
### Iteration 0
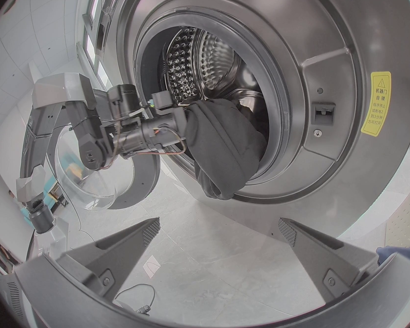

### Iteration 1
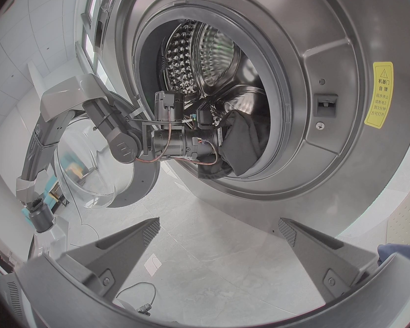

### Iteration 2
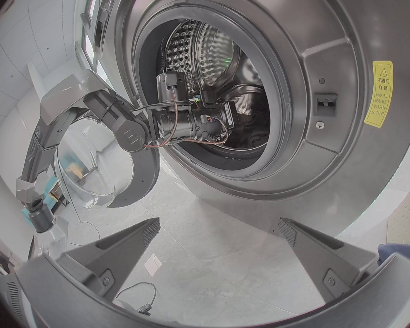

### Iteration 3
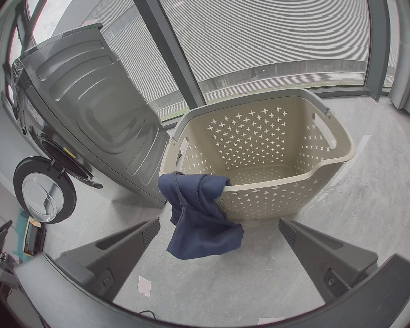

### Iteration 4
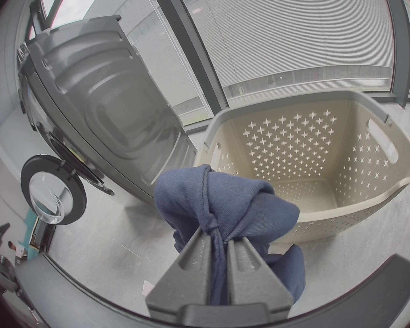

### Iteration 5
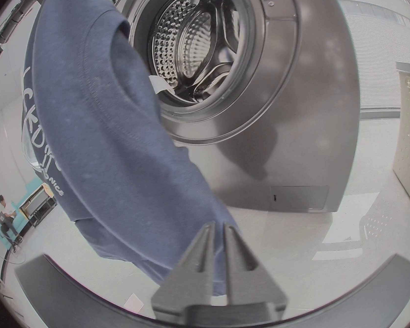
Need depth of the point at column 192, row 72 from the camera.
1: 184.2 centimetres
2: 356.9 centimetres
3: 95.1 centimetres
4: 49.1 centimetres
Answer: 4: 49.1 centimetres
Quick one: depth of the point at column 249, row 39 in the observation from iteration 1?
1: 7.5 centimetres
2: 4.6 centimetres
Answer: 1: 7.5 centimetres
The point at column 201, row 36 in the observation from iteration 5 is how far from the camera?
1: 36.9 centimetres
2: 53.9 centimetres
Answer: 1: 36.9 centimetres
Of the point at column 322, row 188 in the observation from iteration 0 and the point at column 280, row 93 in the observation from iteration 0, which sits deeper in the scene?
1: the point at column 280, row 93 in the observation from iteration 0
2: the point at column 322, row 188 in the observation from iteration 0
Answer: 2: the point at column 322, row 188 in the observation from iteration 0
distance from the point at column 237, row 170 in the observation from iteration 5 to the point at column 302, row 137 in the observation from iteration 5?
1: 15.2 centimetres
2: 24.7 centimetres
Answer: 1: 15.2 centimetres
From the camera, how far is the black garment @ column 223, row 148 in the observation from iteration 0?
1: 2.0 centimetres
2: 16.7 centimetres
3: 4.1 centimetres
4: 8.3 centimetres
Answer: 2: 16.7 centimetres
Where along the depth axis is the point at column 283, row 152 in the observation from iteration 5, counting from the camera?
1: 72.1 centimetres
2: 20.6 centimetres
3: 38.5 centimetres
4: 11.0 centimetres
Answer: 2: 20.6 centimetres
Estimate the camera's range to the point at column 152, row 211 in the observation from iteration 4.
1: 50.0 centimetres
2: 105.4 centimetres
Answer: 1: 50.0 centimetres
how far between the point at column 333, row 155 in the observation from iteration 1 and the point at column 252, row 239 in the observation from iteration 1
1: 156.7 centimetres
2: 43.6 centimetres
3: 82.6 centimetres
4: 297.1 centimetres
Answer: 2: 43.6 centimetres
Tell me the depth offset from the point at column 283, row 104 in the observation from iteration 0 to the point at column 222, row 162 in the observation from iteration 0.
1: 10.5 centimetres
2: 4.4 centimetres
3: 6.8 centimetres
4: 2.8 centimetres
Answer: 3: 6.8 centimetres
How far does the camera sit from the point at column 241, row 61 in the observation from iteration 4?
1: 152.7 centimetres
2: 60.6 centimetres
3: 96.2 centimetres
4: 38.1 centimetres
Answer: 2: 60.6 centimetres
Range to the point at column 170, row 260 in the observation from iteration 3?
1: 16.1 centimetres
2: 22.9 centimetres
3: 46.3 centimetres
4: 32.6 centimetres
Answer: 3: 46.3 centimetres
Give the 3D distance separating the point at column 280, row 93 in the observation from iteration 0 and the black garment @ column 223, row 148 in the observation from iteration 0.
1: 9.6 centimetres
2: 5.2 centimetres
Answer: 1: 9.6 centimetres
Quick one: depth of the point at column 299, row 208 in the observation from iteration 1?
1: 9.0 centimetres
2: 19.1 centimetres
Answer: 2: 19.1 centimetres
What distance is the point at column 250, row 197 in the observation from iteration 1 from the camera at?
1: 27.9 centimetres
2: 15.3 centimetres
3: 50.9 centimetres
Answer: 1: 27.9 centimetres
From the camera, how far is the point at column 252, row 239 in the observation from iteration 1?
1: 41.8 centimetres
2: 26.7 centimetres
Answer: 1: 41.8 centimetres
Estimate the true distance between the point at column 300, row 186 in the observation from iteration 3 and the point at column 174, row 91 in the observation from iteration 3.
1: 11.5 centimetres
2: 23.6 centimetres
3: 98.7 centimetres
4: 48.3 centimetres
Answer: 3: 98.7 centimetres
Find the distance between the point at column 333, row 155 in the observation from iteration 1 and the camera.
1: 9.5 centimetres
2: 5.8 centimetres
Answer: 1: 9.5 centimetres
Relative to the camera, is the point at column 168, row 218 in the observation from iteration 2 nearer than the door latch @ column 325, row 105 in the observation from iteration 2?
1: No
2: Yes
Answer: 1: No
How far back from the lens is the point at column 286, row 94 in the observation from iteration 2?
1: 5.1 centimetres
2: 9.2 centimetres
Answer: 2: 9.2 centimetres
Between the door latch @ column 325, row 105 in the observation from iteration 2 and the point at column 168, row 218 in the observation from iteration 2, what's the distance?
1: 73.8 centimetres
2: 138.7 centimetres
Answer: 1: 73.8 centimetres
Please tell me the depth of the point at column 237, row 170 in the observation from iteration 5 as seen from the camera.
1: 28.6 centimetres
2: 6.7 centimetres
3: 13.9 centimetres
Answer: 1: 28.6 centimetres
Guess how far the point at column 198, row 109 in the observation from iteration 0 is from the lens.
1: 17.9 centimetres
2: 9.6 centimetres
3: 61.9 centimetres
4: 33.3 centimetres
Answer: 1: 17.9 centimetres
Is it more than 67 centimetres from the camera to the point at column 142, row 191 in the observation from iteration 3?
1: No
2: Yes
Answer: 1: No
